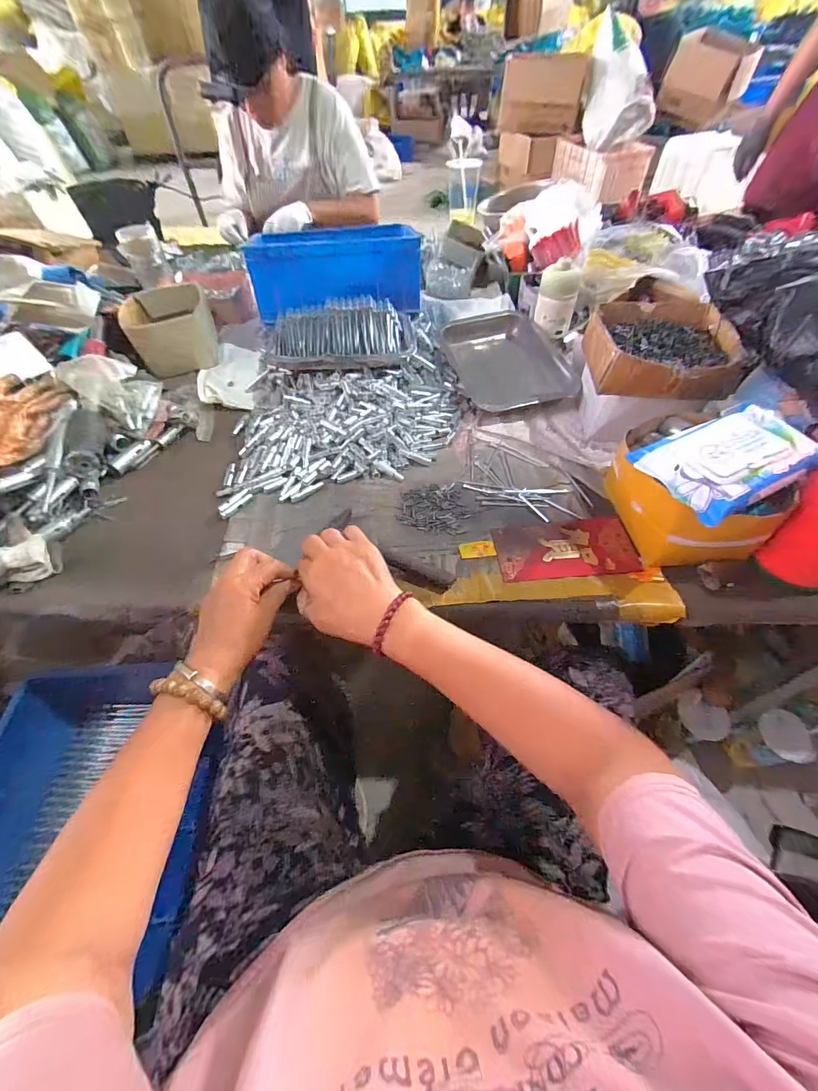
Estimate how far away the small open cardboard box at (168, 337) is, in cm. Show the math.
Edge pixels: (156, 287), (181, 376)
Actual size ≈ 18.1 cm
Apparent size = √((181 − 156)² + (376 − 287)²) = 92 px
Focal length ≈ 420 px
Distance = focal length × actual size / apparent size = 420 × 18.1 / 92 = 82.6 cm
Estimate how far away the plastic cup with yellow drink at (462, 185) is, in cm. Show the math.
Edge pixels: (461, 147), (451, 220)
Actual size ≈ 19.7 cm
Apparent size = √((461 − 451)² + (220 − 147)²) = 74 px
Distance = focal length × actual size / apparent size = 420 × 19.7 / 74 = 111.8 cm
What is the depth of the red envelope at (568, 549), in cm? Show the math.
Edge pixels: (496, 553), (633, 545)
Actual size ≈ 17.3 cm
Apparent size = √((633 − 496)² + (553 − 545)²) = 137 px
Distance = focal length × actual size / apparent size = 420 × 17.3 / 137 = 53.0 cm
